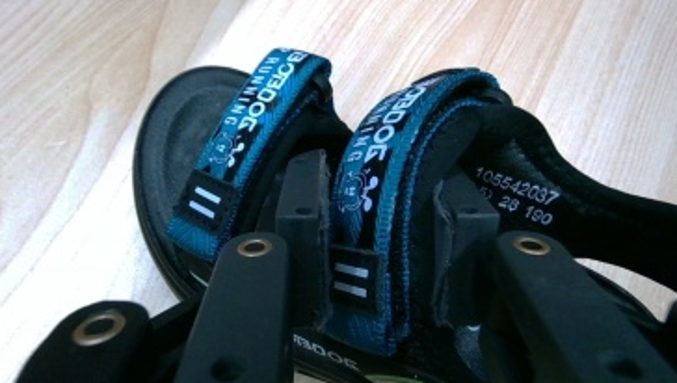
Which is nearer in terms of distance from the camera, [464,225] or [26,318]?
[464,225]

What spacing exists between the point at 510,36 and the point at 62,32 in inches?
8.28

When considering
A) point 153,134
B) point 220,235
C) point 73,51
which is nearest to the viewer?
point 220,235

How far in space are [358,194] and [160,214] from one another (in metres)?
0.071

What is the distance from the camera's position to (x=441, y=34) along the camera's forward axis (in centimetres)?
19.5

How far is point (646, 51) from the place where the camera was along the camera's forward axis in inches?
7.87

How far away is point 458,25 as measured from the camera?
198 mm

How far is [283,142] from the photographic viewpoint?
0.106 meters

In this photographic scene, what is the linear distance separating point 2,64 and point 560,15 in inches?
10.35

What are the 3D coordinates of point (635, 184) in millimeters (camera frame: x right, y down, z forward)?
(129, -3, 173)

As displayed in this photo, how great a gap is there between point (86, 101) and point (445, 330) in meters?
0.169

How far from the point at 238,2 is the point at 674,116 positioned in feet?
0.698

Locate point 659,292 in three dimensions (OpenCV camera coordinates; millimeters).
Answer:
(125, 40, 155)

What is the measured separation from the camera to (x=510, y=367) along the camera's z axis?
7.0 centimetres

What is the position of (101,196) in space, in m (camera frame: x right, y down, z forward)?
(-0.092, 0.002, 0.156)

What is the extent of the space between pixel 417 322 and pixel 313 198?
0.122 ft

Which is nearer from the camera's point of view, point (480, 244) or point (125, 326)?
point (125, 326)

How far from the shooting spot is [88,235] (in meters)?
0.151

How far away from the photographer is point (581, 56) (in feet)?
0.643

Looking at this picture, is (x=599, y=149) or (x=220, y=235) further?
(x=599, y=149)

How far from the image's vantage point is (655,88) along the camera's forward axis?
192 millimetres

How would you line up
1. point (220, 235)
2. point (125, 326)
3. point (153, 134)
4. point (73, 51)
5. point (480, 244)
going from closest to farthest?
point (125, 326), point (480, 244), point (220, 235), point (153, 134), point (73, 51)

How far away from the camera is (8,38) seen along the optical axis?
0.178 metres
